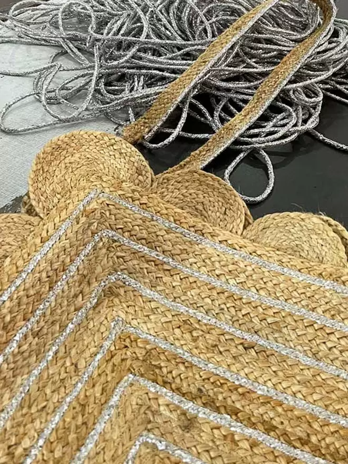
The camera sees the round jute scallop seen at (84,166) at a depth of 0.67m.
Based on the photo, the length of the round jute scallop seen at (84,166) is estimated at 0.09m.
